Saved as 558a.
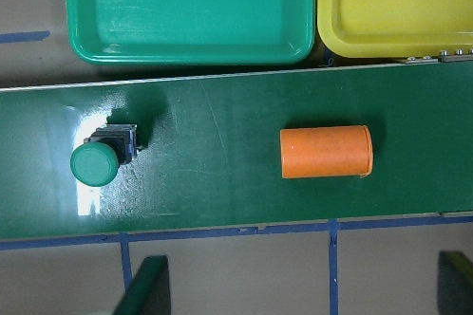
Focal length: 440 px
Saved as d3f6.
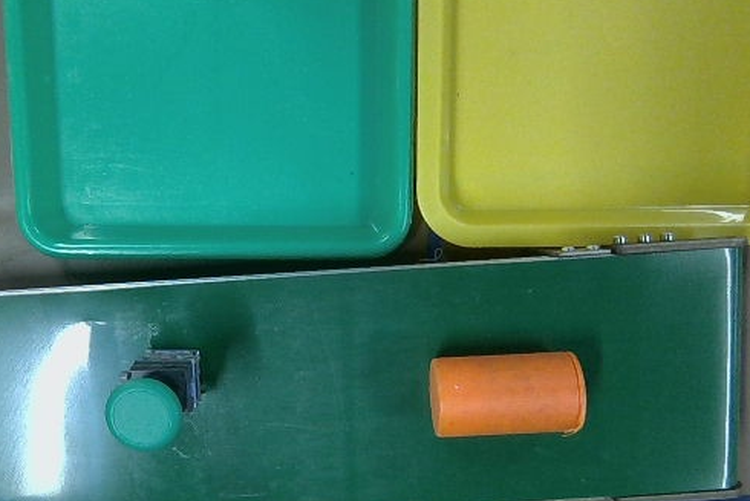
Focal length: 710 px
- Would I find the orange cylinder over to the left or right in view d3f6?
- right
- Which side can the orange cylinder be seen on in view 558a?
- right
